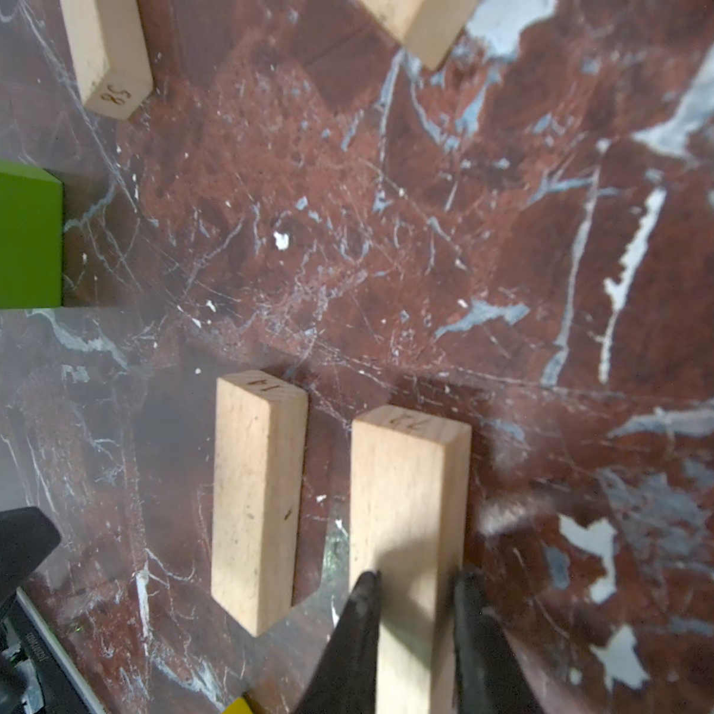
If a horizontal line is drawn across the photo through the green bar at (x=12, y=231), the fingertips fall below it.
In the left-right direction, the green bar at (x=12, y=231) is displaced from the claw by 18.2 cm to the left.
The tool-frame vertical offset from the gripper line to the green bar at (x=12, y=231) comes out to 5.4 cm up.
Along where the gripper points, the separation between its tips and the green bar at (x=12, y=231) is 13.2 cm.
